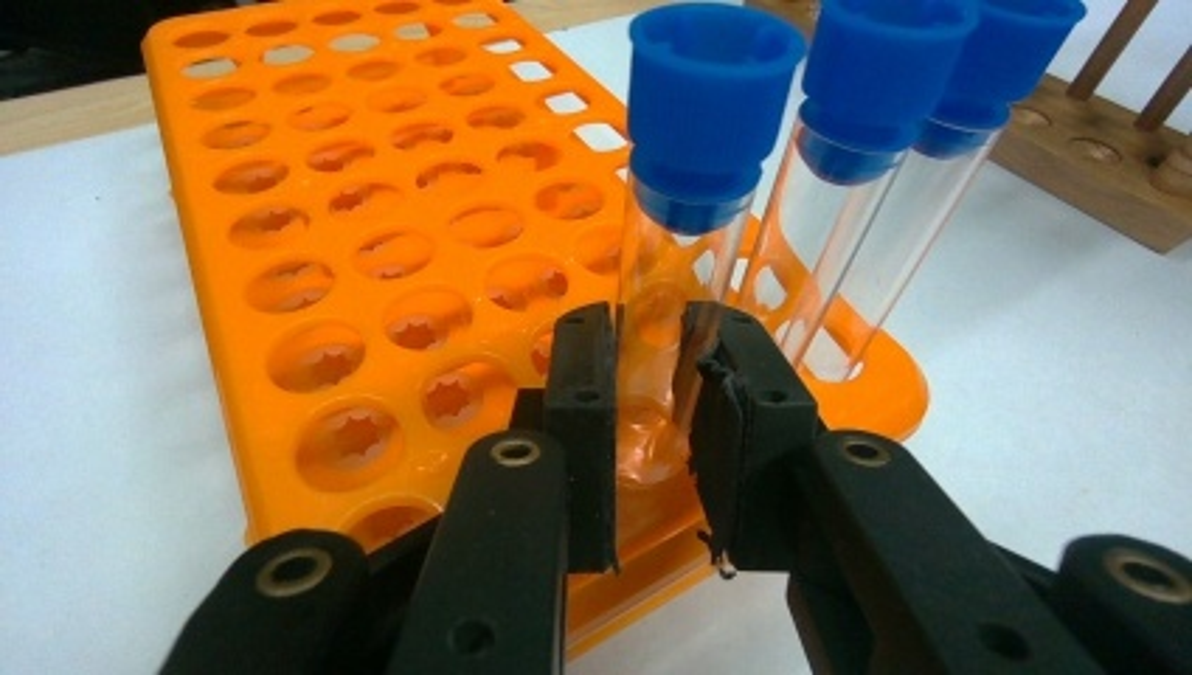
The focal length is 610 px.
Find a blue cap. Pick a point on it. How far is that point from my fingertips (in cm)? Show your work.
Where the fingertips would meet: at (648, 379), depth ≈ 11.4 cm
Blue cap: at (718, 52), depth ≈ 6.1 cm
Ahead = object depth - fingertip depth = 6.1 - 11.4 = -5.3 cm
Right of the fingertips ≈ 0.3 cm
Down from the fingertips ≈ -3.6 cm
Total distance = √(ahead² + right² + down²) = √((-5.3)² + 0.3² + (-3.6)²) = 6.4 cm
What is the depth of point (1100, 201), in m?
0.237
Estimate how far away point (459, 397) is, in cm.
11.8
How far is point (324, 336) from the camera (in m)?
0.123
